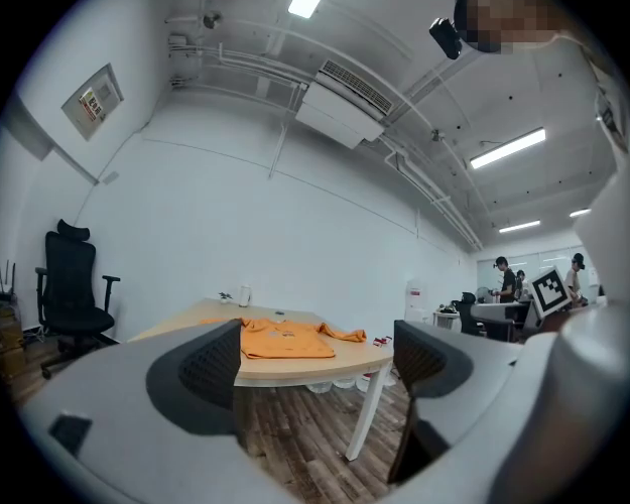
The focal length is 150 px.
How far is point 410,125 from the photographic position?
1662 mm

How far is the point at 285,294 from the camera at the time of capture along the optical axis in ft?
4.539

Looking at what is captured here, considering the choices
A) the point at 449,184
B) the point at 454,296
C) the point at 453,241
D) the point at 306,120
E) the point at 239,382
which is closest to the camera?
the point at 239,382

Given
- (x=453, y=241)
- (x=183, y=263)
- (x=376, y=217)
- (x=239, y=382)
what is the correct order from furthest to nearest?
(x=453, y=241)
(x=376, y=217)
(x=183, y=263)
(x=239, y=382)

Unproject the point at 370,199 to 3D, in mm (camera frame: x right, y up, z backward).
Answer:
(791, 759, -2032)

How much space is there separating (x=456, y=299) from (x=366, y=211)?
385.0 centimetres

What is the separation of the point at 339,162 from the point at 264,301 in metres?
1.924

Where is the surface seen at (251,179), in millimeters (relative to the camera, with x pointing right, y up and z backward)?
(-630, 711, -1362)

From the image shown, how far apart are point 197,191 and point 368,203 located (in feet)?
6.626

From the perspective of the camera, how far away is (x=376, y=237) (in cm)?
197.9

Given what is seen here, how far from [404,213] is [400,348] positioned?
9.282 ft

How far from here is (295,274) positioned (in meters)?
1.449

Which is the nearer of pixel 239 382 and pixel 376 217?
pixel 239 382

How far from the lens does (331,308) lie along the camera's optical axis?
5.120ft

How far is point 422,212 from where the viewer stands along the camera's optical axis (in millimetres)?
2703

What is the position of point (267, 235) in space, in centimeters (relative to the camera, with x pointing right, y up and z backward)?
(-44.0, 15.4, -137.7)

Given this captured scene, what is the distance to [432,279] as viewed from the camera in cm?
259.0

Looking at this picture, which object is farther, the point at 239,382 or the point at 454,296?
the point at 454,296

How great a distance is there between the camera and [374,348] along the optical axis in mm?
660

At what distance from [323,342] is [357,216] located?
1.589 m

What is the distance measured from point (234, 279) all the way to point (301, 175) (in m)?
1.286

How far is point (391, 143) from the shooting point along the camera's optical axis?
1.559 metres

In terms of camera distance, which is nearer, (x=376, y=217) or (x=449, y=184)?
(x=376, y=217)
